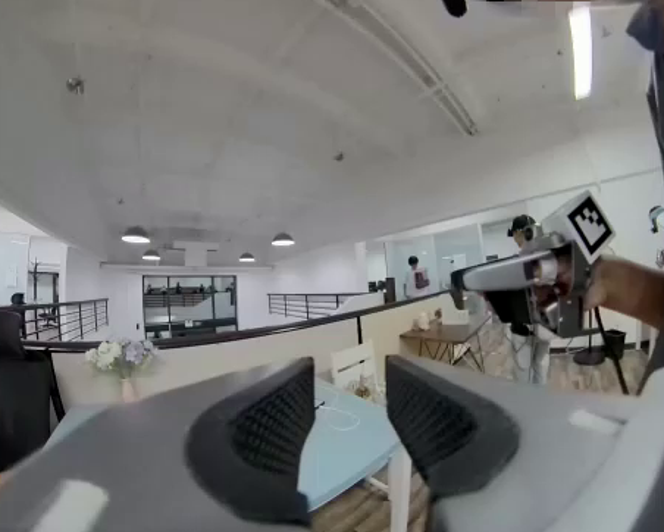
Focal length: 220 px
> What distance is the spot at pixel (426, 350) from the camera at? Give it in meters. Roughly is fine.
1.94 m
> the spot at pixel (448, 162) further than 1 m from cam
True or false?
true
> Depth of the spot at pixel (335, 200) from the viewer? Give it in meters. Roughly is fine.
5.09 m
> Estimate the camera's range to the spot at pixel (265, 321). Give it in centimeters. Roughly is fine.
714 cm
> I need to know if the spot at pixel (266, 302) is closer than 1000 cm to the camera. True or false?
true
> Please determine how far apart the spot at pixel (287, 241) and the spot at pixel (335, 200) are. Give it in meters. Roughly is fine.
1.51 m
